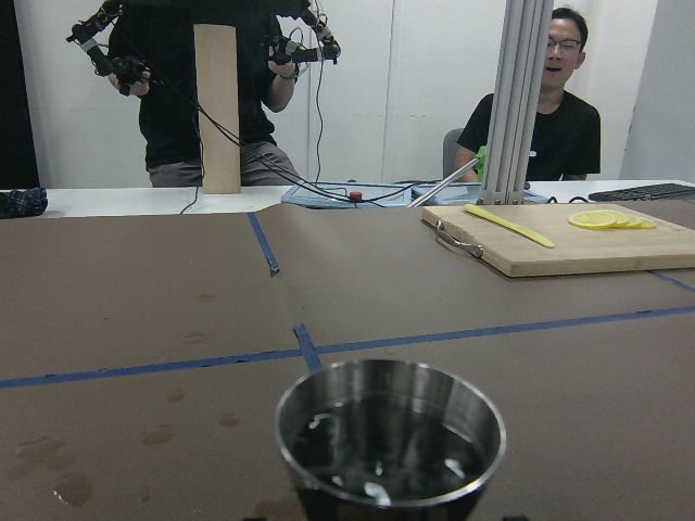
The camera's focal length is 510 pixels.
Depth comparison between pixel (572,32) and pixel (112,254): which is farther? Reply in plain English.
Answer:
Seen from the camera, of pixel (572,32) and pixel (112,254) the further one is pixel (572,32).
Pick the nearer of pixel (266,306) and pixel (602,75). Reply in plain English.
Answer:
Pixel (266,306) and pixel (602,75) differ in depth, and the closer of them is pixel (266,306).
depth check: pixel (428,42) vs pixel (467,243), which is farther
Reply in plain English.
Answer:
Of pixel (428,42) and pixel (467,243), the one with the larger depth is pixel (428,42).
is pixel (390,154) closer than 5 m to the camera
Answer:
yes
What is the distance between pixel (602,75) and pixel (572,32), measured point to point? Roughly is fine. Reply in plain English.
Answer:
Going straight from pixel (602,75) to pixel (572,32) covers 0.9 m.
